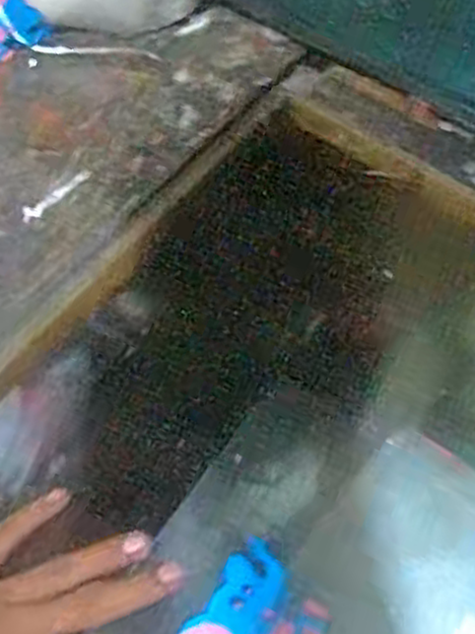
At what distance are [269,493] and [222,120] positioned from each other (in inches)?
11.79

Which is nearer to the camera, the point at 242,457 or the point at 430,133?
the point at 242,457

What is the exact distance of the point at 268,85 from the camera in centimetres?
62.4

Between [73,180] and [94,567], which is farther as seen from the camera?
[73,180]

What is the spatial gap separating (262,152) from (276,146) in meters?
0.013

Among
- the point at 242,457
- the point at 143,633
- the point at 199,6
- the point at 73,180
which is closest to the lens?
the point at 143,633

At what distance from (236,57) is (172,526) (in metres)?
0.391

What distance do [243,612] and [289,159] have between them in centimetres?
32.6

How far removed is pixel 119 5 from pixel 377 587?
47.4cm

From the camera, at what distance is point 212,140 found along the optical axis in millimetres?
593

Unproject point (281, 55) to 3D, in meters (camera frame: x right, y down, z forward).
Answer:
(0.038, -0.226, 0.641)

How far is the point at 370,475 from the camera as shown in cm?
46.6

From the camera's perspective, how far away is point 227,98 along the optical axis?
61.5cm

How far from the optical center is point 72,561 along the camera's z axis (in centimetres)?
42.9

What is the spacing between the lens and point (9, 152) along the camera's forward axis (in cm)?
58.1

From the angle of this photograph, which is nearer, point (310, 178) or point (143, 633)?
point (143, 633)

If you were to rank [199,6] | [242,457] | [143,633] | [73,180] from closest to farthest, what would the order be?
1. [143,633]
2. [242,457]
3. [73,180]
4. [199,6]

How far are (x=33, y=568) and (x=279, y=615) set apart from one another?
13.4 cm

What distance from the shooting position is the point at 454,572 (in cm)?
44.3

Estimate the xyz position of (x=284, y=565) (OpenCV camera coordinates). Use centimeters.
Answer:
(2.5, 13.5, 44.1)

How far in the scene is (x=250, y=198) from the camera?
1.876ft

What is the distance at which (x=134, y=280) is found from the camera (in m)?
0.541

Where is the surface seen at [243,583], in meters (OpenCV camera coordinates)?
(0.003, 0.143, 0.436)
